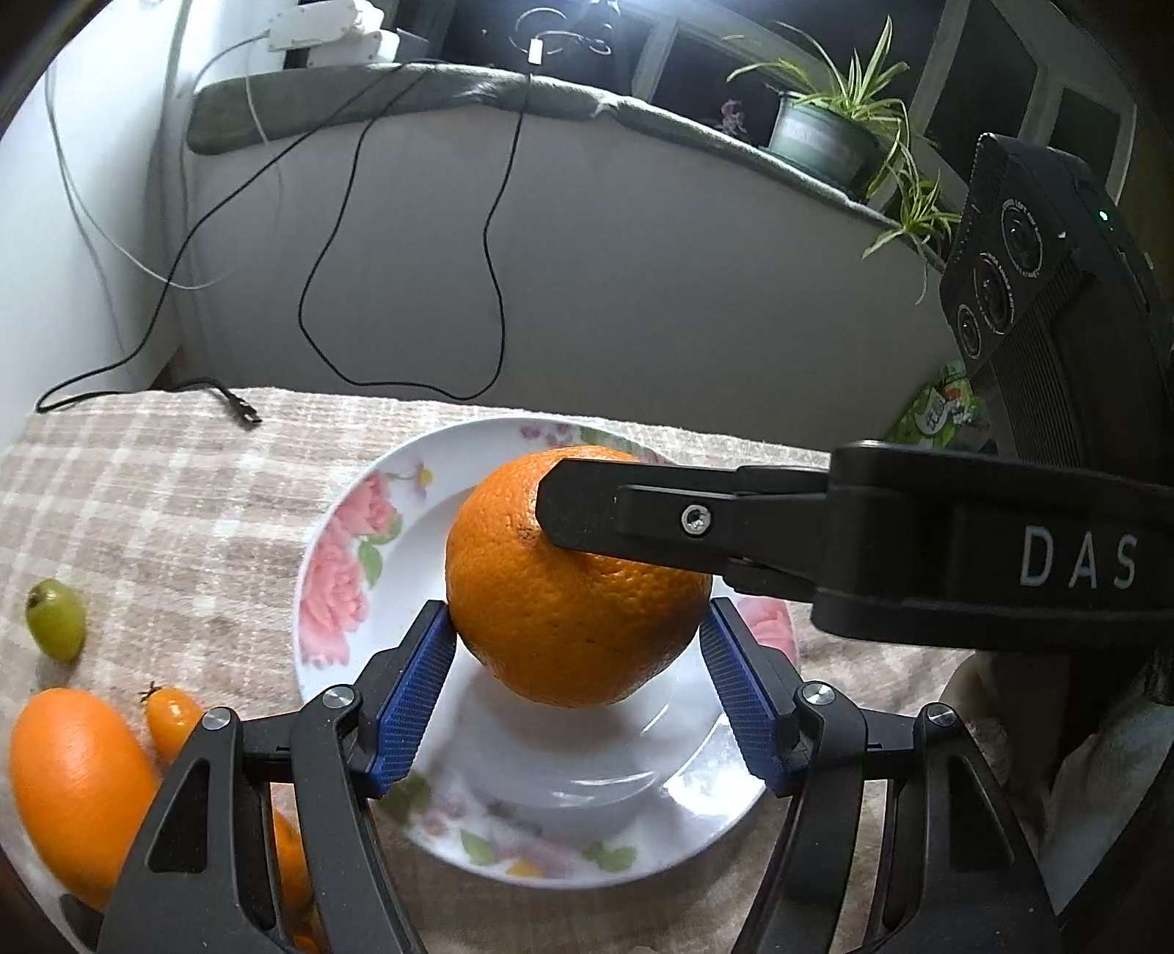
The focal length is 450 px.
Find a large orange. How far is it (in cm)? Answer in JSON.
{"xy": [573, 587], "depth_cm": 9.5}
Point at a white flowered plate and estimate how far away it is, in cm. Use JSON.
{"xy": [352, 557], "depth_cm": 14.0}
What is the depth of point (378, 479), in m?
0.157
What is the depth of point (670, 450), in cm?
27.0
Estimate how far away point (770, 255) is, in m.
0.464
